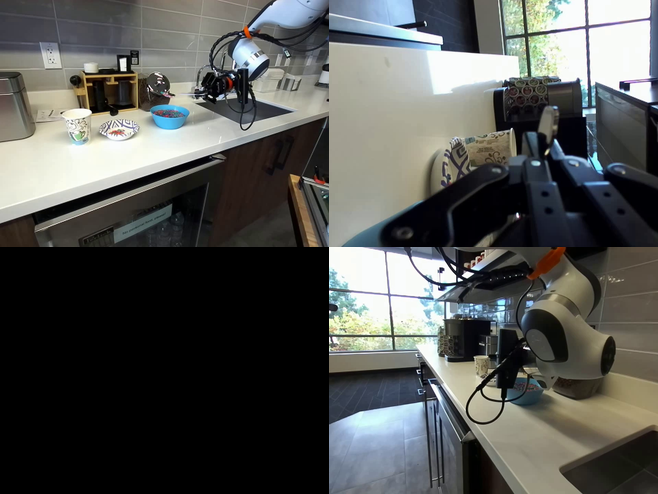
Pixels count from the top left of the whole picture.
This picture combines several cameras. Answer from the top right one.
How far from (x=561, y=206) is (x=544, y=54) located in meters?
4.389

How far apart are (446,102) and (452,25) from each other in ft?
10.109

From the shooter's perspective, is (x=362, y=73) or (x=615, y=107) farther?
(x=615, y=107)

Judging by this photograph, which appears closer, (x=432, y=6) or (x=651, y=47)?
(x=432, y=6)

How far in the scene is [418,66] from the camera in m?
0.420

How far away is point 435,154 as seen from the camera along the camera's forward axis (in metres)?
0.460

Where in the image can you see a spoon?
(550, 124)

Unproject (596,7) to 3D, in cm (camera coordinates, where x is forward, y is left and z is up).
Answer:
(387.1, -141.0, 159.1)

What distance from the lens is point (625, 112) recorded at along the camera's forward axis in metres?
1.525

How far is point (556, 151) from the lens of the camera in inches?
5.73

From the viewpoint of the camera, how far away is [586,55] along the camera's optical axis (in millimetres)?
4142

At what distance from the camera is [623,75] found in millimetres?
4076

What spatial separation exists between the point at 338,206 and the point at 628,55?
14.376ft

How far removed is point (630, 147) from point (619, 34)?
2963mm

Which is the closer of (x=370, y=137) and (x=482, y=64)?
(x=370, y=137)

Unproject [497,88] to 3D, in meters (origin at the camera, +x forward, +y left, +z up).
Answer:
(1.088, -0.015, 0.135)

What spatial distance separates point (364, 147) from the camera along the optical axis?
11.00 inches

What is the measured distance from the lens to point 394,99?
0.343 metres
